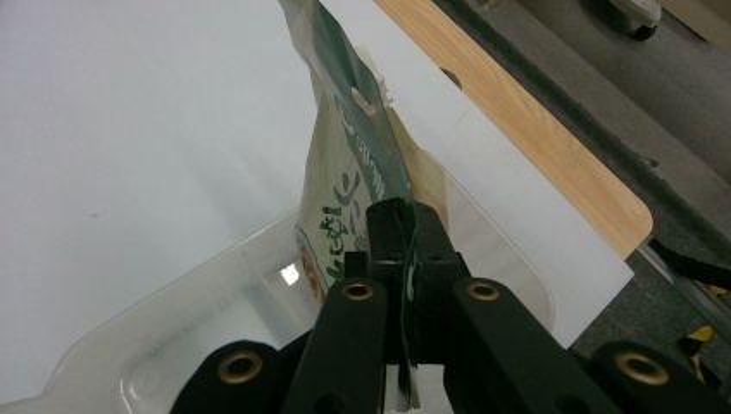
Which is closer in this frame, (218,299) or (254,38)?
(218,299)

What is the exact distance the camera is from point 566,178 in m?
0.377

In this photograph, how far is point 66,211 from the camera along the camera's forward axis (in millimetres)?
266

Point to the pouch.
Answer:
[349,185]

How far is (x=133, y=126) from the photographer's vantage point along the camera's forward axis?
0.303 meters

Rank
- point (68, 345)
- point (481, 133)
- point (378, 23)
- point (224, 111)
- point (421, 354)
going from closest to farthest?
point (421, 354) → point (68, 345) → point (224, 111) → point (481, 133) → point (378, 23)

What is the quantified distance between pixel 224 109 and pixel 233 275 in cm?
14.8

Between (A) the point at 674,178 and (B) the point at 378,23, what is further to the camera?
(A) the point at 674,178

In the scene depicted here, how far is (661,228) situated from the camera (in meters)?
1.132

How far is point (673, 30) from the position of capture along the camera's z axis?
156.1 centimetres

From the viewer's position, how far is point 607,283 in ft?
1.026

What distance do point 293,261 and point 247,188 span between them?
0.071 m

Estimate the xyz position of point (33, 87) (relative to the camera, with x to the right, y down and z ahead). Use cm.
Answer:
(-27.0, -9.7, 30.4)

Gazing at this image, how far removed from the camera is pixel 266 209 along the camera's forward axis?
291 millimetres

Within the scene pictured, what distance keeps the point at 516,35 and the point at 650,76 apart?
541 mm

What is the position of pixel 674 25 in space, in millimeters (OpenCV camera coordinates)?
(1316, -770, 1580)

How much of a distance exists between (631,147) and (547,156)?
44.19 inches

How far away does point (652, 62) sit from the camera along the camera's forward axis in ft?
4.756
